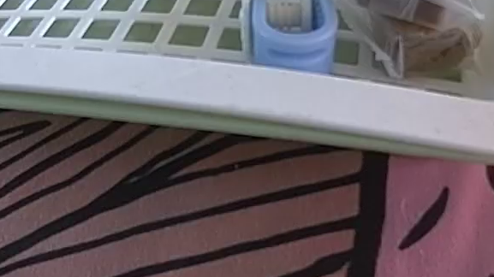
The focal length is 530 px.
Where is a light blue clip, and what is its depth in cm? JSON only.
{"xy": [281, 35], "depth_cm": 12.8}
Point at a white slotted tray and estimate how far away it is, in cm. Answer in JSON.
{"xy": [110, 8], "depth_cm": 16.9}
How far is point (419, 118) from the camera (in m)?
0.10
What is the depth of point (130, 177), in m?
0.14
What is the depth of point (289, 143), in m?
0.15
